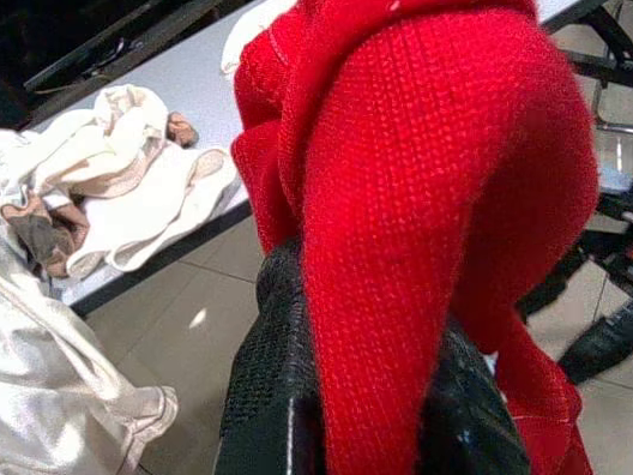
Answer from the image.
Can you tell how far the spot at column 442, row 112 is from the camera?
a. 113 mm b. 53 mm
b.
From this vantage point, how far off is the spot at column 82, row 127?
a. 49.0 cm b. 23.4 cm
a.
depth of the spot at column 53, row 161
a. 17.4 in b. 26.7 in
a.
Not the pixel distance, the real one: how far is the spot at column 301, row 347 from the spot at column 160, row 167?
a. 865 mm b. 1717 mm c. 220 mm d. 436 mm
d.
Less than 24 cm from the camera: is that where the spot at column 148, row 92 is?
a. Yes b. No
b.
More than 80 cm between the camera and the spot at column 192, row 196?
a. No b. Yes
a.
